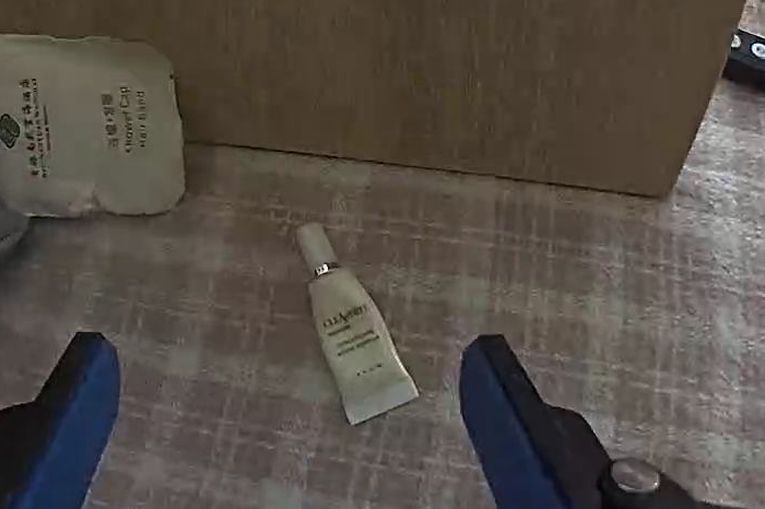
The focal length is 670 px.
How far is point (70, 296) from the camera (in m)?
0.252
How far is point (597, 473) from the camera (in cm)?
7.3
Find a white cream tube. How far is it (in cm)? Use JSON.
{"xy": [361, 355], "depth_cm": 21.5}
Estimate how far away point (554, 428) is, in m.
0.082
